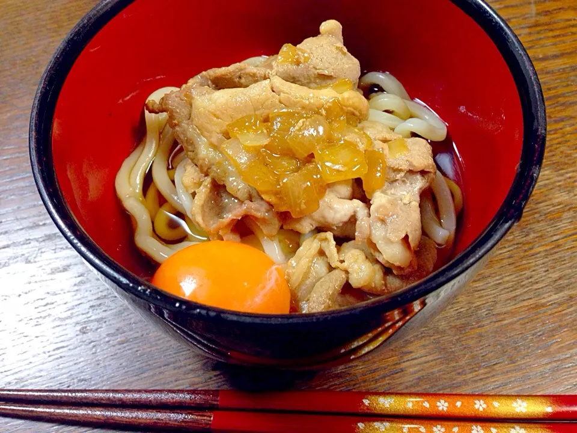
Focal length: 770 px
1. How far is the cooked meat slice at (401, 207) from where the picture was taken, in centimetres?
22.7
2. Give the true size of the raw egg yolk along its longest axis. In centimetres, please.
3.7
